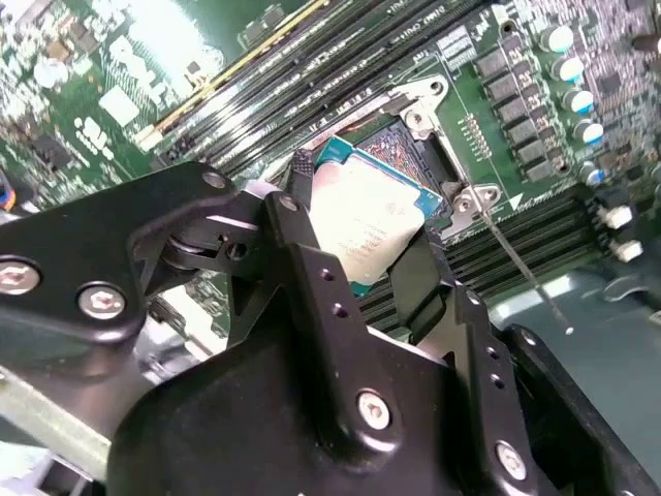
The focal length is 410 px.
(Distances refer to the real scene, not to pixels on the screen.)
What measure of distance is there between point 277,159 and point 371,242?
63 mm

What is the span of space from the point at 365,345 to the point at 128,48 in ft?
0.52

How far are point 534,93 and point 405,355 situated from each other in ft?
0.43

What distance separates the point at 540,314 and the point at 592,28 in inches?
5.10

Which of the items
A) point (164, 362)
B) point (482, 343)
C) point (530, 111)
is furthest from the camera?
point (164, 362)

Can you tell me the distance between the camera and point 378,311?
0.735 feet

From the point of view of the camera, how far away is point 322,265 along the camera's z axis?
88mm

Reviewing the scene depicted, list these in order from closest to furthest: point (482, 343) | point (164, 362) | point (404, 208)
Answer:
point (482, 343)
point (404, 208)
point (164, 362)

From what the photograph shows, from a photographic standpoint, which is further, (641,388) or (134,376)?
(641,388)

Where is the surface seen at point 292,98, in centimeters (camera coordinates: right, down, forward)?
(-1.5, -6.0, 16.7)

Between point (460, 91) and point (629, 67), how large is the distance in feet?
0.21

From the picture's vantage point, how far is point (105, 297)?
6.2cm

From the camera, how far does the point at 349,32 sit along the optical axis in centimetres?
15.4

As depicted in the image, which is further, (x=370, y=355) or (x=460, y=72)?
(x=460, y=72)

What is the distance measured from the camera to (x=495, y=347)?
96 millimetres

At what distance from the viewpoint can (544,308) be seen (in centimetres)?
20.9

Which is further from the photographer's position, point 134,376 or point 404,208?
point 404,208

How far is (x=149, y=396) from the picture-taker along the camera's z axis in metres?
0.06

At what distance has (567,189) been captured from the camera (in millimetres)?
184

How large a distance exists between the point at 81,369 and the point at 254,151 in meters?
0.14

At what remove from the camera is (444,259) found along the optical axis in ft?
0.45

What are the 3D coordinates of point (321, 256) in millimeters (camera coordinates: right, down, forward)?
(-2, 2, 90)

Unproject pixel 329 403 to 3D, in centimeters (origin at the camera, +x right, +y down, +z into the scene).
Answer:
(0.0, 2.3, 6.0)
